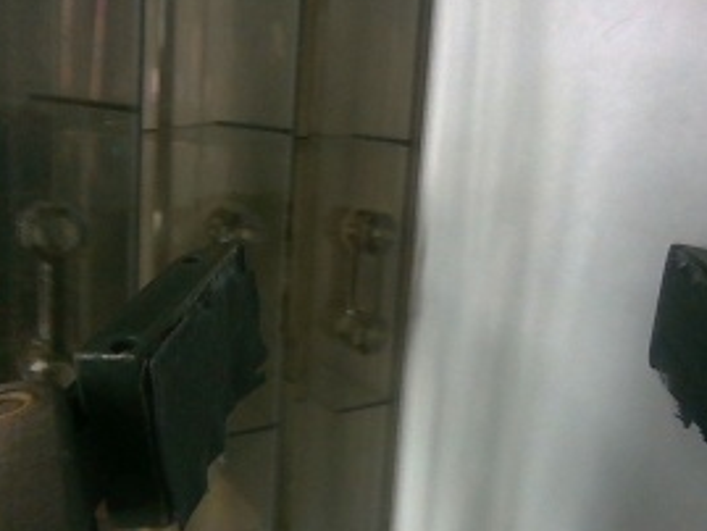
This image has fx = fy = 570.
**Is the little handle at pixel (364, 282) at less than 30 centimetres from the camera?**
Yes.

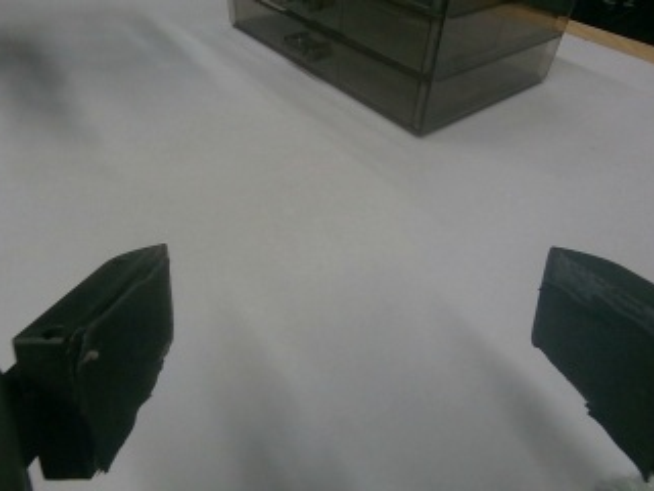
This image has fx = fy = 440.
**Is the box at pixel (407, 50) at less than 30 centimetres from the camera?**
Yes.

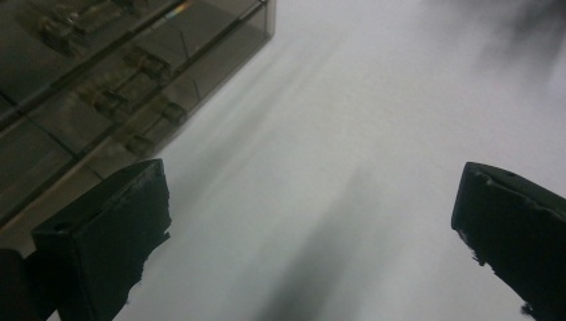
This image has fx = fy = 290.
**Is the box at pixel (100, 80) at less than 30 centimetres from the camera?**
Yes.

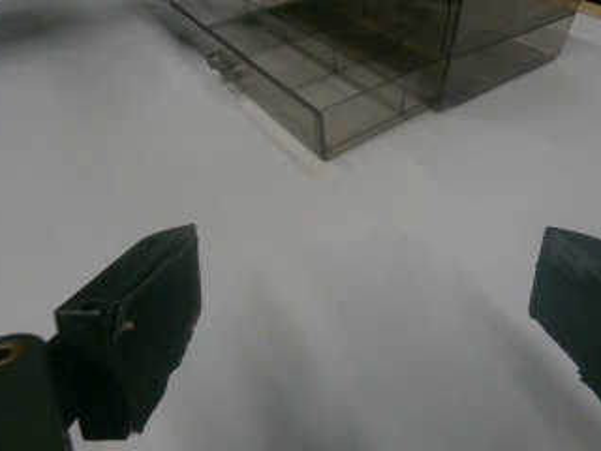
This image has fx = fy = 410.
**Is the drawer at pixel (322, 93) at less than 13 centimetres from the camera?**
No.

